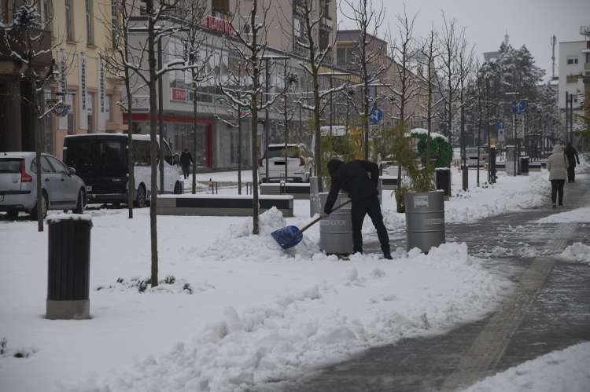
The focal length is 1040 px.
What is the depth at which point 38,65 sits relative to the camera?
3291 centimetres

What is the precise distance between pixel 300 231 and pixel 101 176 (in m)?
13.9

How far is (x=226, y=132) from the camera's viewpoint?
71625mm

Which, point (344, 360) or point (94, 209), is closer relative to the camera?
point (344, 360)

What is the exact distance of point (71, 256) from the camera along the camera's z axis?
9188mm

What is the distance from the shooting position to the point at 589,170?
74125 mm

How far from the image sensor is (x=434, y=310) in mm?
9984

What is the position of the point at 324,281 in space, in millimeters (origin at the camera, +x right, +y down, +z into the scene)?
(324, 943, 11492)

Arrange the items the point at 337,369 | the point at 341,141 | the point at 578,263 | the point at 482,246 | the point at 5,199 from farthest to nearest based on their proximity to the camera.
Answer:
the point at 341,141 > the point at 5,199 > the point at 482,246 > the point at 578,263 > the point at 337,369

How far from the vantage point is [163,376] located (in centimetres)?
699

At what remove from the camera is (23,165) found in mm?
22375

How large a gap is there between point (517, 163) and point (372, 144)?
35.1m

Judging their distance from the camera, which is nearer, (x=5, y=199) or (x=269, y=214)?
(x=269, y=214)

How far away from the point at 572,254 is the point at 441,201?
2.07 metres

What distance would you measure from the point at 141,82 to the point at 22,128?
2241 cm

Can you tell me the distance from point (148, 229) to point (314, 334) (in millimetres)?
12195

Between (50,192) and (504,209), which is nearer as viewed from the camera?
(50,192)

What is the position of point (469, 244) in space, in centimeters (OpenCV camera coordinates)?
(294, 82, 1764)

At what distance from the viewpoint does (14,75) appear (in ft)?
103

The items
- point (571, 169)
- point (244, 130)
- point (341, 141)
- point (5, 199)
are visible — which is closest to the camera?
point (5, 199)

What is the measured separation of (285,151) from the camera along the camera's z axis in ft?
117

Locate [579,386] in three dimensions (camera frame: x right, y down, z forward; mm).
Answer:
(1792, 1205, 6586)

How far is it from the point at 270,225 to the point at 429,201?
3.20 metres
